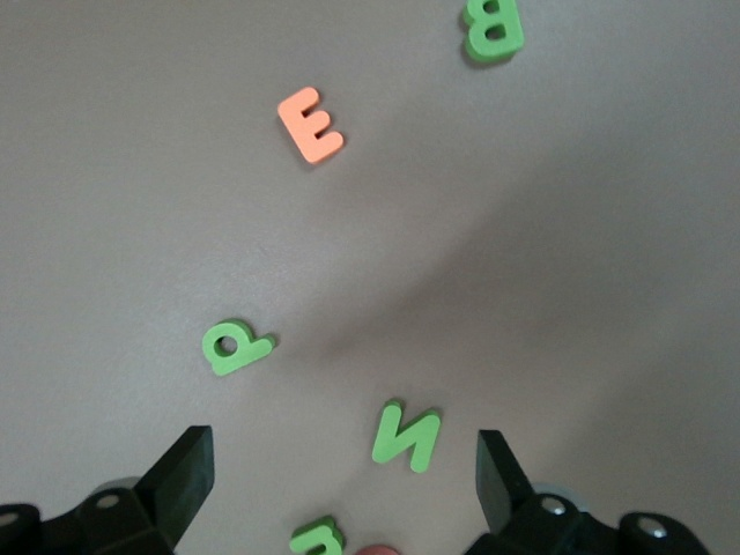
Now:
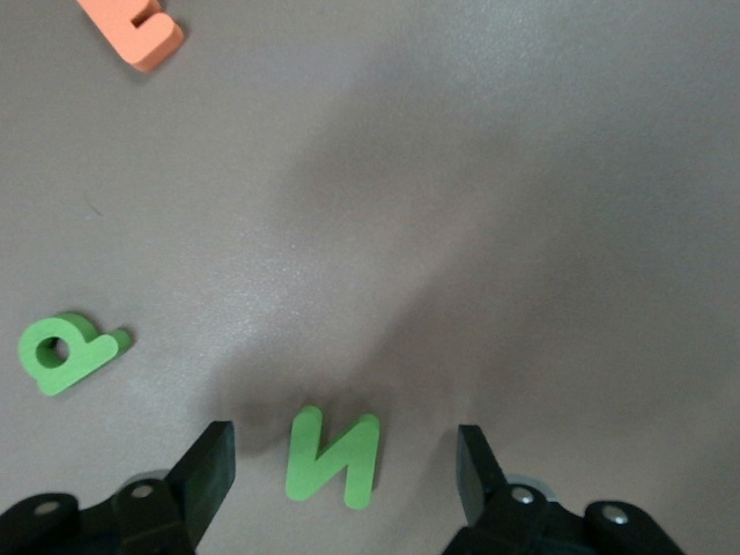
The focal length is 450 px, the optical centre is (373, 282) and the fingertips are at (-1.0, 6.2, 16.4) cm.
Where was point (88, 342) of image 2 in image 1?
[251, 343]
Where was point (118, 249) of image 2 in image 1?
[277, 281]
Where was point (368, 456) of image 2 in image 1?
[430, 437]
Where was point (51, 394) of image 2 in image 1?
[220, 375]
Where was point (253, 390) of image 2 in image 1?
[356, 386]
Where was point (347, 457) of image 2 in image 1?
[416, 437]
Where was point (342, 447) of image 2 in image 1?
[414, 430]
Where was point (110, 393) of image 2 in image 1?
[260, 378]
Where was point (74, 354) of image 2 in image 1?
[240, 349]
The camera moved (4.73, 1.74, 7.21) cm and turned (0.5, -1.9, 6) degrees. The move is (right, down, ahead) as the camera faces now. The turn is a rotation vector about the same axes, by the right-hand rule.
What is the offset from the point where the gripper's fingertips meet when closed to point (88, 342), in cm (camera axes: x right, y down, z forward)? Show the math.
Match in image 1: (251, 343)
Lens distortion: small
Corrected for the turn = (251, 343) rotated by (-0.5, 1.9, -6) degrees = (274, 358)
Parallax in x = 274 - 88 = 186 px
Pixels from centre = 274 - 373 = -99 px
Depth = (focal length * move right - pixels from centre * move ahead) / parallax = (450 * 4.73 - (-99) * 7.21) / 186 = (2128.5 - (-713.79)) / 186 = 2842.29 / 186 = 15.3 cm
Right of the camera = (x - centre x) * depth / focal length = (88 - 373) * 15.3 / 450 = -9.7 cm
Down from the camera = (y - centre y) * depth / focal length = (342 - 282) * 15.3 / 450 = 2.0 cm
From the fingertips = (right, down, depth) - fingertips = (-9.7, 2.0, 15.3) - (-1.0, 6.2, 16.4) = (-8.7, -4.2, -1.1) cm
Would closing now pinch that exact spot? no
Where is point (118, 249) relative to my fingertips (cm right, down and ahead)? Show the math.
Match in image 1: (277, 281)
Lens distortion: small
Corrected for the turn = (277, 281) rotated by (-0.5, 1.9, -6) degrees = (293, 294)
Parallax in x = 293 - 118 = 175 px
Pixels from centre = 293 - 373 = -80 px
Depth = (focal length * move right - pixels from centre * move ahead) / parallax = (450 * 4.73 - (-80) * 7.21) / 175 = (2128.5 - (-576.8)) / 175 = 2705.3 / 175 = 15.5 cm
Right of the camera = (x - centre x) * depth / focal length = (118 - 373) * 15.5 / 450 = -8.8 cm
Down from the camera = (y - centre y) * depth / focal length = (249 - 282) * 15.5 / 450 = -1.1 cm
From the fingertips = (right, down, depth) - fingertips = (-8.8, -1.1, 15.5) - (-1.0, 6.2, 16.4) = (-7.8, -7.3, -0.9) cm
Would closing now pinch that exact spot? no
